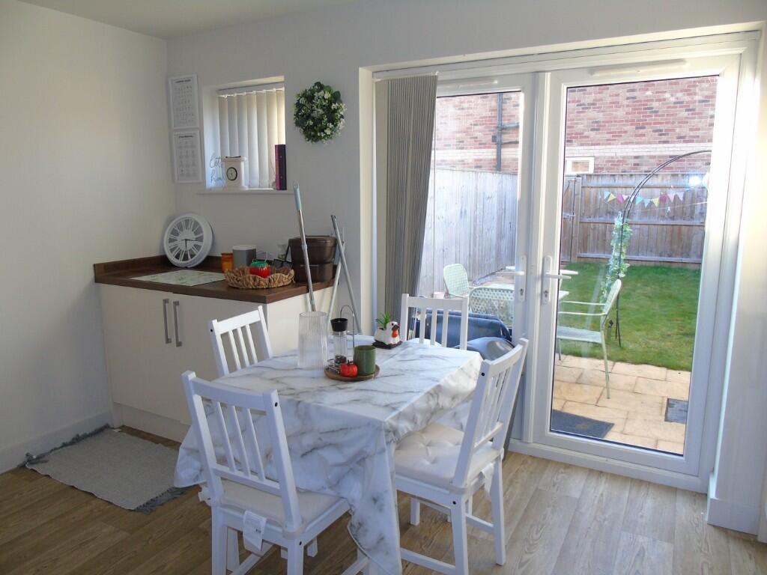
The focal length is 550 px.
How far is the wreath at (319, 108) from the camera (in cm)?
302.7
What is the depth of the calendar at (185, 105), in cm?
339.3
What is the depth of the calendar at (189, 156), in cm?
344.5
